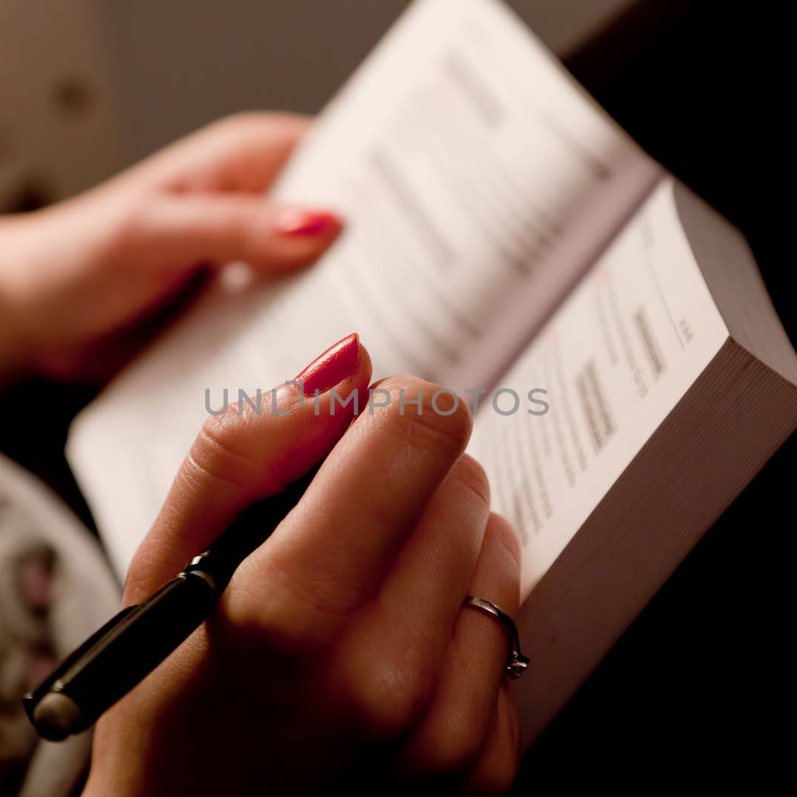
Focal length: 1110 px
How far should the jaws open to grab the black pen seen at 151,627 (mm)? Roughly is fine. 12 millimetres
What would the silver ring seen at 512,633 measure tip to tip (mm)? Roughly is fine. 20 millimetres
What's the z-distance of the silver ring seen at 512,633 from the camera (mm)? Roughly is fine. 243 millimetres
